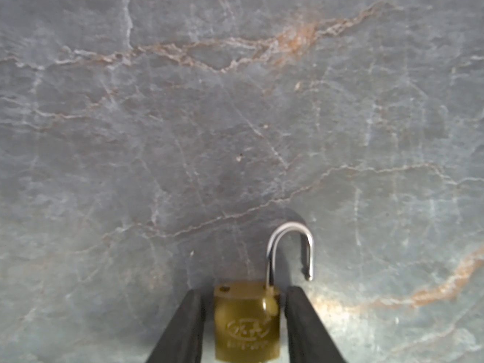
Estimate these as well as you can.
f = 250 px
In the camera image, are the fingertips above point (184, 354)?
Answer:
Yes.
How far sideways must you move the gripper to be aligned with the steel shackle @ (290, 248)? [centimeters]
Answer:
2.1 cm right.
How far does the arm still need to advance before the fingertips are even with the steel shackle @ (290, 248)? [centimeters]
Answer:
Approx. 1.3 cm.
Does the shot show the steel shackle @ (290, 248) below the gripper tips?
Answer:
No.
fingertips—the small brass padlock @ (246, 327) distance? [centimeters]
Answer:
Distance is 0.7 cm.
